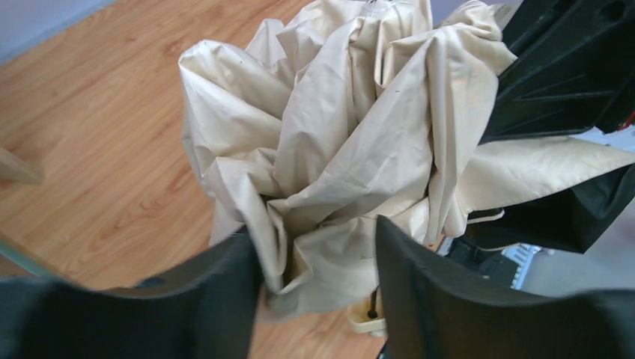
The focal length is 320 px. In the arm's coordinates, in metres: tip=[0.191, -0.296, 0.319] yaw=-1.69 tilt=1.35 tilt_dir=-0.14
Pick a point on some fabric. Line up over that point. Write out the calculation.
Fabric: at (338, 112)
Going straight down, the gripper lands at: (320, 220)
Offset right in the image ~ 0.002 m
Offset up in the image ~ 0.029 m
Image right, in the arm's axes = (cos(yaw), sin(yaw)) = (cos(-1.69), sin(-1.69)) = (-0.119, -0.993)
Image up, in the arm's axes = (-sin(yaw), cos(yaw)) = (0.993, -0.119)
Move = offset right * image right + offset up * image up = 0.002 * (-0.119, -0.993) + 0.029 * (0.993, -0.119) = (0.029, -0.005) m
Goal = tip + move = (0.191, -0.296) + (0.029, -0.005) = (0.220, -0.301) m
Length of the move = sqrt(0.029**2 + (-0.005)**2) = 0.029 m
Lined up before the move (within 0.02 m)? 0.029 >= 0.02, so no
